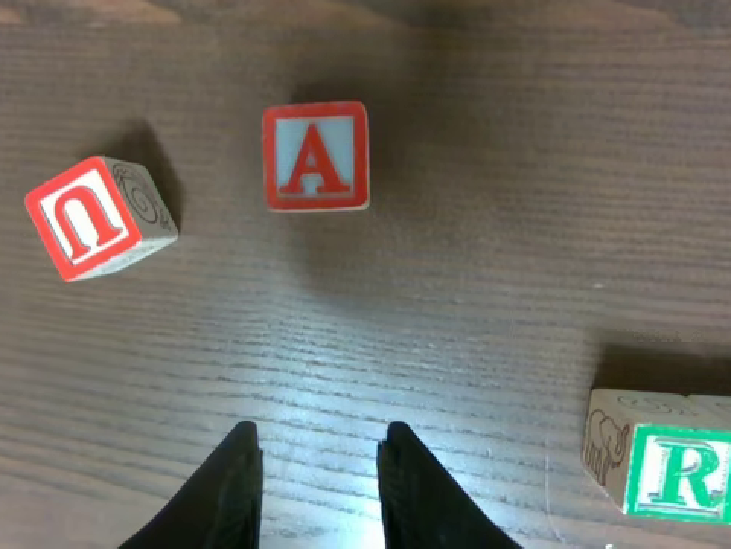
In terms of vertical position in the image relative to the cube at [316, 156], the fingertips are further down.
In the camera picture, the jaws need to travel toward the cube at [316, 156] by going up.
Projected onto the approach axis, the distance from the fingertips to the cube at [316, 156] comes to 0.071 meters.
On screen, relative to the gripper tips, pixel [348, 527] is lower.
